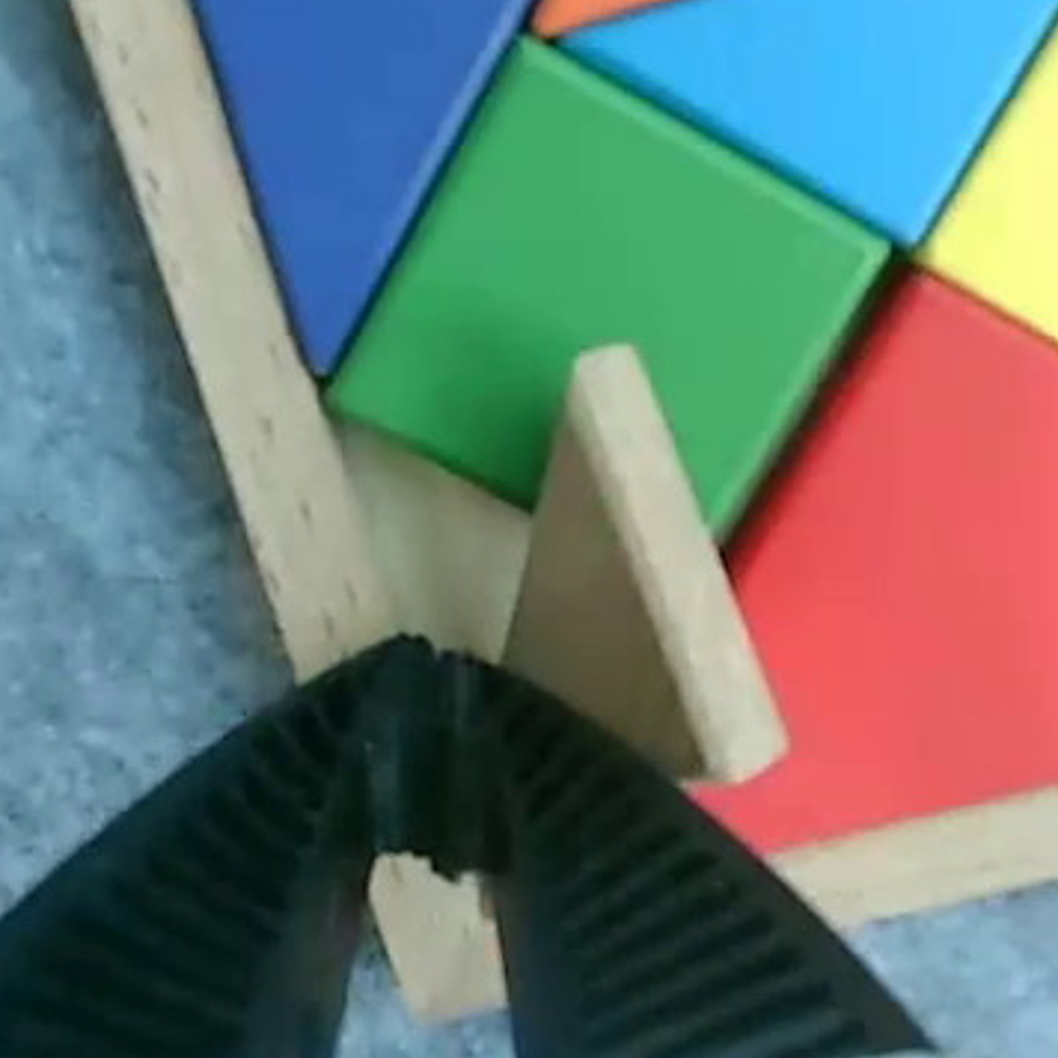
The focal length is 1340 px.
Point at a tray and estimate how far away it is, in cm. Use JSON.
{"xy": [215, 298], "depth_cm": 11.3}
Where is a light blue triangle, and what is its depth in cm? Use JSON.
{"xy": [875, 43], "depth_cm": 10.6}
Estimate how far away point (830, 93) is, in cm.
10.7
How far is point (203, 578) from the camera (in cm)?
12.7
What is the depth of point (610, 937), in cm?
8.9
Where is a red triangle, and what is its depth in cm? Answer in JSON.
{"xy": [1050, 583], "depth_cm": 11.5}
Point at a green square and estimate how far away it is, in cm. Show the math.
Location: (601, 265)
Opposite edges: (421, 218), (796, 424)
Size in the image = sqrt((796 - 421)^2 + (424 - 218)^2) = 428 px
Actual size: about 3.6 cm
Distance from the camera = focal length * actual size / size in the image = 1340 * 3.6 / 428 = 11.3 cm
